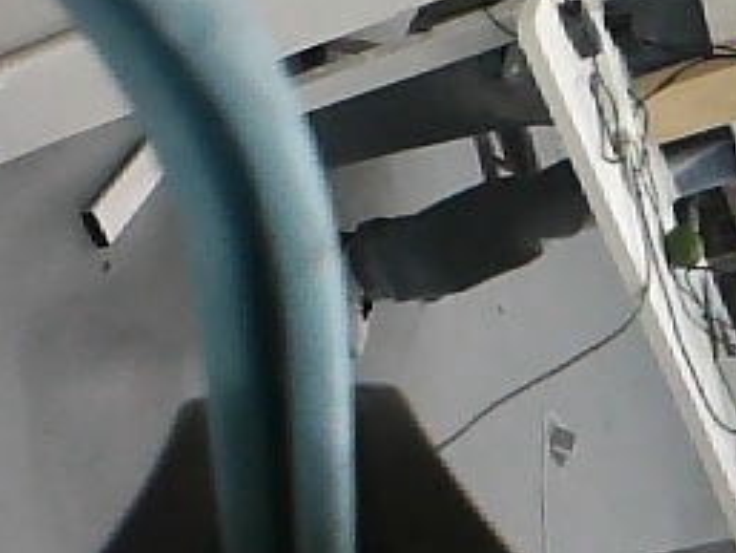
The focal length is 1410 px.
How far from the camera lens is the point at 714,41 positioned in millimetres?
2198

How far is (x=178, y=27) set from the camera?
0.082m

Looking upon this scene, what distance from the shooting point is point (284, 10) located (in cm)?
140.3

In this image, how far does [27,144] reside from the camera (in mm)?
1578

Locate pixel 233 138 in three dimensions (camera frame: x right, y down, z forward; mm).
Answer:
(-8, -8, 86)

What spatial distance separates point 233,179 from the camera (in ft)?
0.286

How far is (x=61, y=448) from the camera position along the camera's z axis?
5.917 ft

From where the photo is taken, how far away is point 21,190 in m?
1.844

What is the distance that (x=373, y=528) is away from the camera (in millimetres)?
94

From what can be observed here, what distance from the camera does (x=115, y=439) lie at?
192.4 cm
